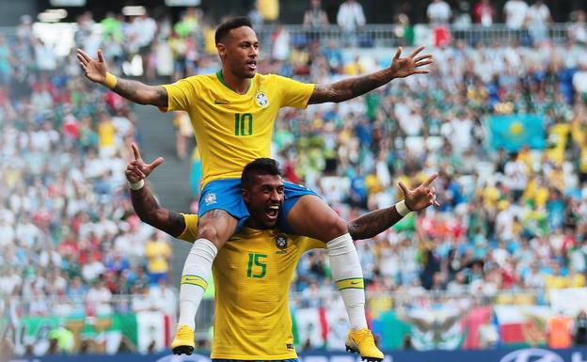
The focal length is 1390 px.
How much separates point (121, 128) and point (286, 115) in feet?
9.38

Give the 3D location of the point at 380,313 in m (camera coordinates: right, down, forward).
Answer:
(1.10, 1.67, 17.52)

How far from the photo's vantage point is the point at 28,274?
1988 centimetres

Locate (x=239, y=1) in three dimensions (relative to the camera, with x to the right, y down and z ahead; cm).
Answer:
(-118, -393, 3031)

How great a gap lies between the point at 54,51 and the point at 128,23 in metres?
2.36

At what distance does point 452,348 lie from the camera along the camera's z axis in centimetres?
1723

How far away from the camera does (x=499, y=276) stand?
20.5m

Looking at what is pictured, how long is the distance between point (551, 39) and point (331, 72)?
4.96 m

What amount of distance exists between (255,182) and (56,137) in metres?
14.0

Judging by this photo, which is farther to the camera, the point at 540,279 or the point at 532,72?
the point at 532,72

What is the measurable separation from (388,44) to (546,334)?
1133 cm

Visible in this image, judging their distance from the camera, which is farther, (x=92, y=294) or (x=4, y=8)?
(x=4, y=8)

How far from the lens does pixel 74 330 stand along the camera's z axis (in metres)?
17.0

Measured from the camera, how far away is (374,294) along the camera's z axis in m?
17.8

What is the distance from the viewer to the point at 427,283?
68.0 ft

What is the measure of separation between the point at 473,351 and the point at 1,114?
33.6 ft

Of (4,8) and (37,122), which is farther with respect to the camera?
(4,8)

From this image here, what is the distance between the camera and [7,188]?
71.1 feet

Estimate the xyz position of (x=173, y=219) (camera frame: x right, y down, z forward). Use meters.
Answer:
(-0.87, 0.28, 10.02)

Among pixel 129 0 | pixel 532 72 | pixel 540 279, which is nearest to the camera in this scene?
pixel 540 279

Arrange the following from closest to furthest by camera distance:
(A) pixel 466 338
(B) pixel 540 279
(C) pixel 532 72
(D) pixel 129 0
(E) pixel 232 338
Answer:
1. (E) pixel 232 338
2. (A) pixel 466 338
3. (B) pixel 540 279
4. (C) pixel 532 72
5. (D) pixel 129 0

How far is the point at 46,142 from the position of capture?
22.9 metres

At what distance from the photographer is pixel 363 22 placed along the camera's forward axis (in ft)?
94.0
